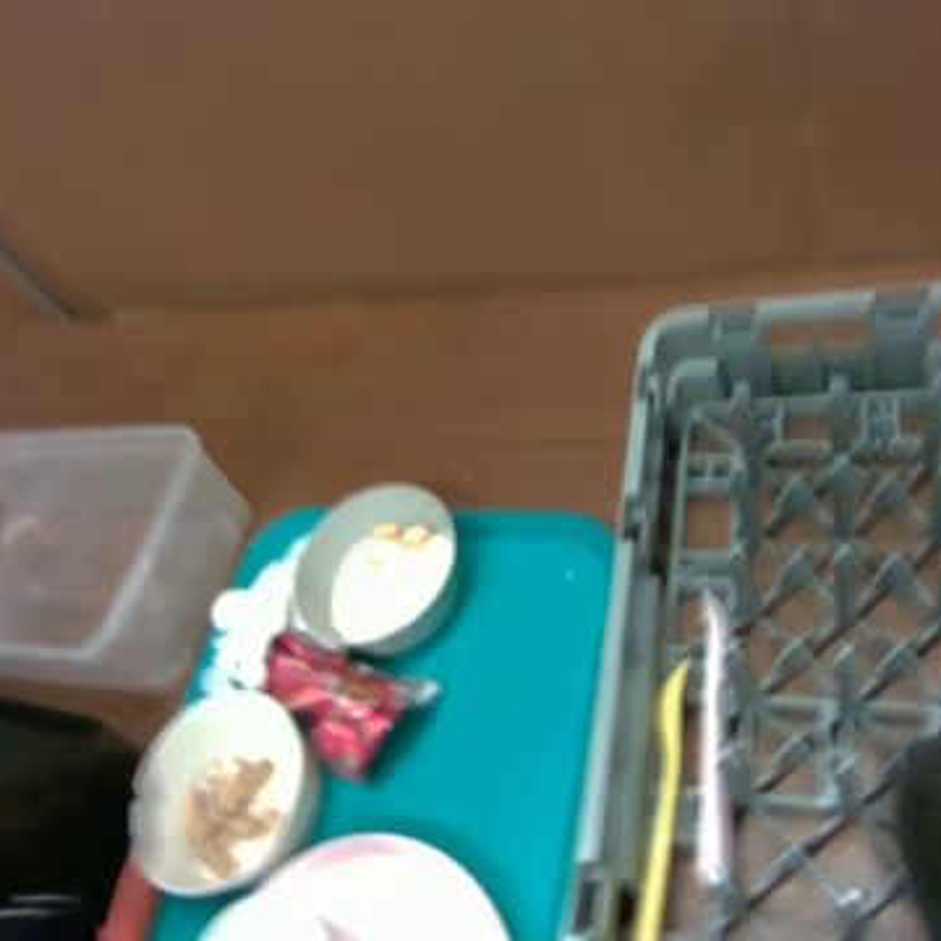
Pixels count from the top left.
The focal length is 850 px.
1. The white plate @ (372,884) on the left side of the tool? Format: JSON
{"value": true}
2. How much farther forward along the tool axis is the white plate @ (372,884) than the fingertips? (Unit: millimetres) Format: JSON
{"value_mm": 266}
